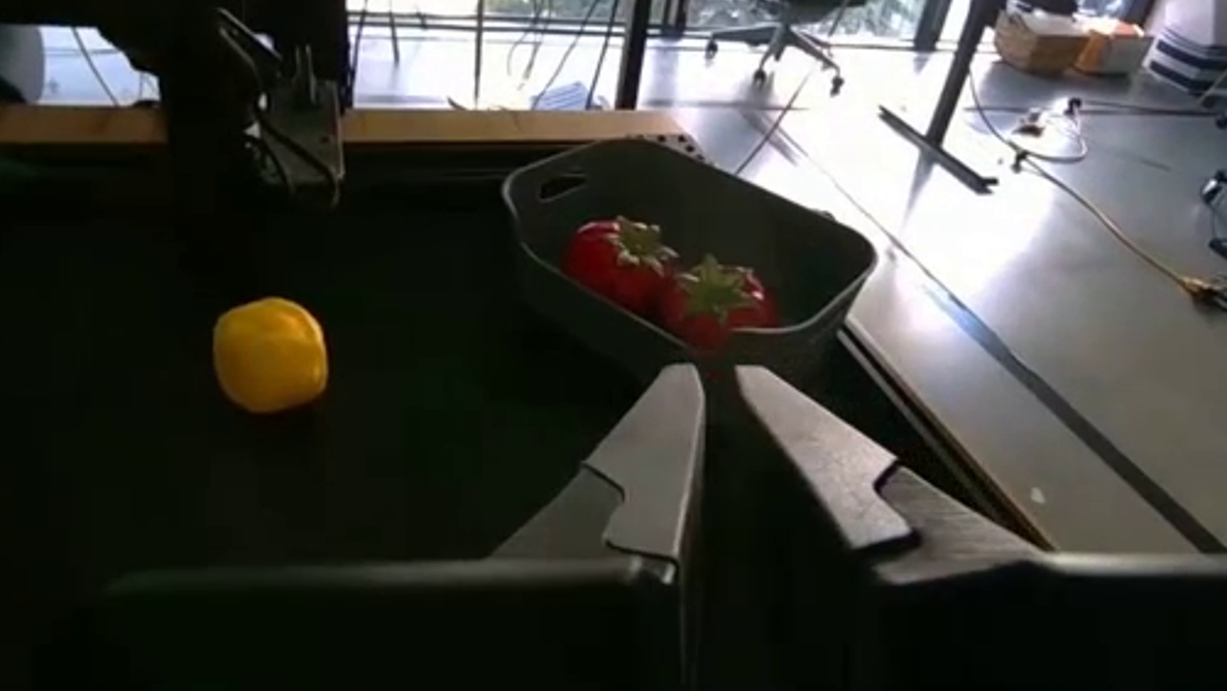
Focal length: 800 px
Given that the yellow lemon won't move, must the red tomato near x=620, y=260 go left or right to reach it?
left

Does the red tomato near x=620, y=260 measure under 3 cm across? Answer yes or no.
No.

